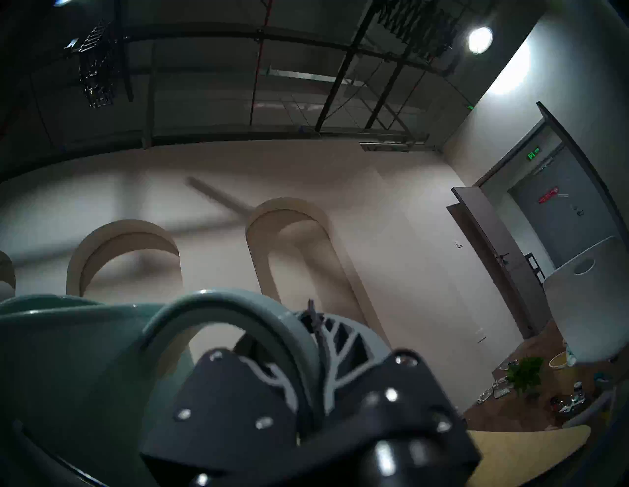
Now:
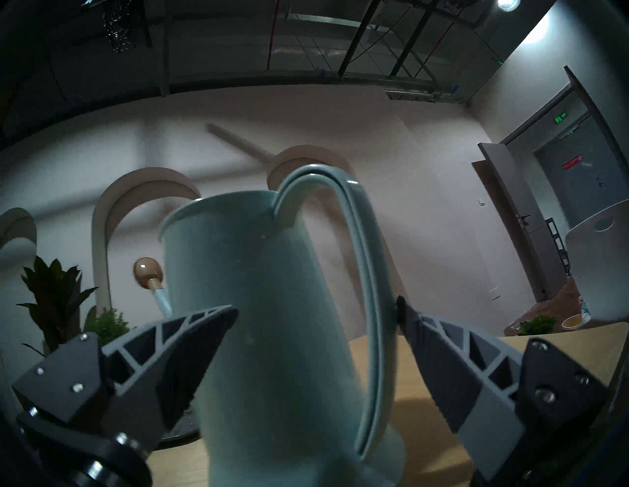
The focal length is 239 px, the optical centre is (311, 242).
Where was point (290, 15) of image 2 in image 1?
[271, 71]
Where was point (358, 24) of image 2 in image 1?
[334, 79]
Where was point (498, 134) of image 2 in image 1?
[471, 176]
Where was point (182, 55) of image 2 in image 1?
[167, 107]
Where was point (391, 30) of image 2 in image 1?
[365, 84]
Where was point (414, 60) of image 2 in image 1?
[387, 112]
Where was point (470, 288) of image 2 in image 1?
[455, 332]
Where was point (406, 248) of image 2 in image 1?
[387, 296]
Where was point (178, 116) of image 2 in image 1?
[159, 169]
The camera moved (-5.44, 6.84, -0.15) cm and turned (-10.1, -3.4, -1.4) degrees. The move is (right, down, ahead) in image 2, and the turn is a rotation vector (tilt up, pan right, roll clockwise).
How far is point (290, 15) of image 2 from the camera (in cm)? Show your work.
Match in image 1: (271, 71)
Lens distortion: too large to triangulate
Estimated depth ≈ 289.2 cm
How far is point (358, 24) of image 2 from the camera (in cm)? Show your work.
Match in image 1: (334, 79)
Lens distortion: too large to triangulate
Estimated depth ≈ 328.6 cm
